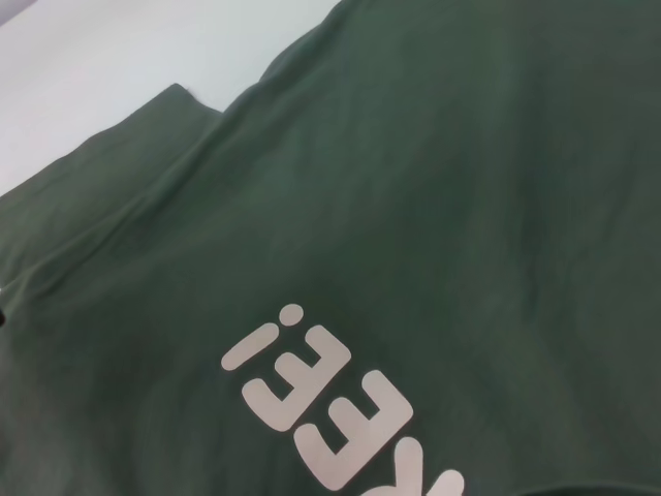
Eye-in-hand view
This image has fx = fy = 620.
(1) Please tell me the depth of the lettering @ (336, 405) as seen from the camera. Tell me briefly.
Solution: It's 0.301 meters away.
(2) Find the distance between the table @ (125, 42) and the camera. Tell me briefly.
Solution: It's roughly 0.562 meters from the lens.
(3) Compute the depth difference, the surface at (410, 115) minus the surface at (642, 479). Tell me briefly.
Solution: Around 0.158 meters deeper.
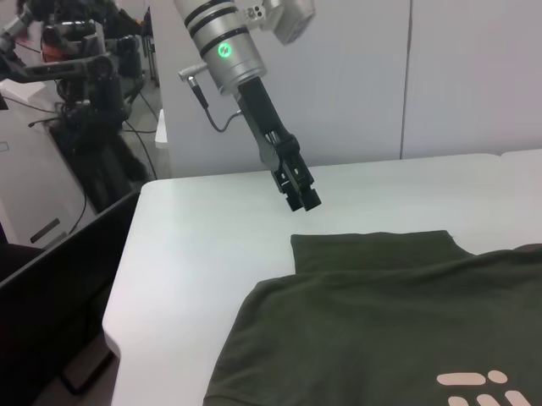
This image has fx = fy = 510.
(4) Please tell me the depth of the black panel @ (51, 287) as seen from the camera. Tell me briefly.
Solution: It's 0.654 meters away.
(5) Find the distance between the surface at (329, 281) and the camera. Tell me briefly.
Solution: It's roughly 0.512 meters from the lens.
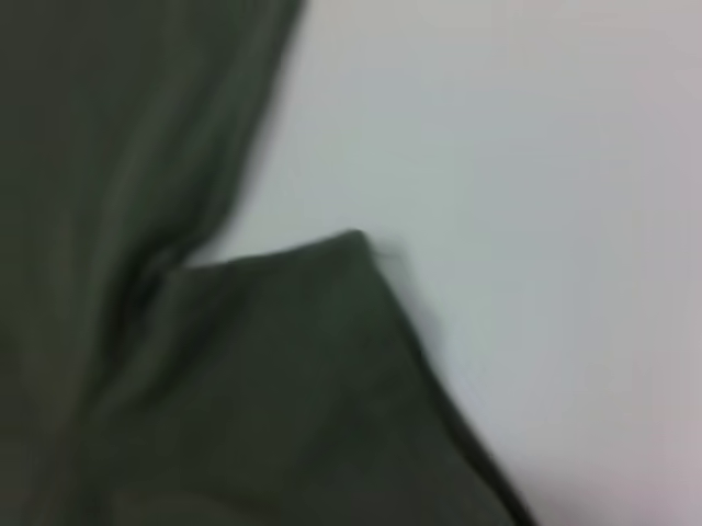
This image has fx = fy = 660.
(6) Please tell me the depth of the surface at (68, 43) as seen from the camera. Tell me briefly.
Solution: It's 0.345 meters away.
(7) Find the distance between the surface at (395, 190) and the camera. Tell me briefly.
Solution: It's roughly 0.312 meters from the lens.
